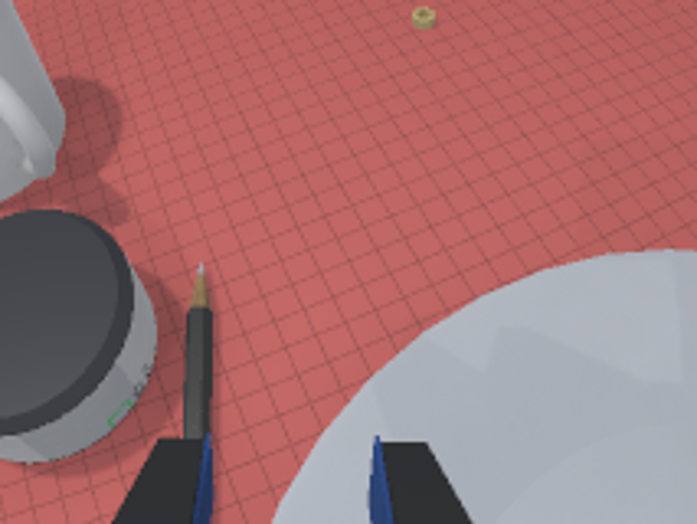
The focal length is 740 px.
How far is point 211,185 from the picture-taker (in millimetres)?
287

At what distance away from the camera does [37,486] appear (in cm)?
22.5

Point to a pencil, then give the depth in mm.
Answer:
(194, 424), 226 mm

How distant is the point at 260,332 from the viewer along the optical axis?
0.825ft

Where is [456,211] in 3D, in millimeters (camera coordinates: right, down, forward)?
(40, -19, 273)

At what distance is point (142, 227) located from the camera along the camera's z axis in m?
0.278

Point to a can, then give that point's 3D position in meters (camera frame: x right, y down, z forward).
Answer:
(31, 335), at (-0.098, 0.024, 0.215)

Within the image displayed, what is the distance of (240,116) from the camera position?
30.6 centimetres

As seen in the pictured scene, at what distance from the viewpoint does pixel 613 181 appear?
0.903 feet

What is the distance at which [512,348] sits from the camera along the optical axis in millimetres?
225

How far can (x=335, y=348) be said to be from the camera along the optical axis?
0.247 meters
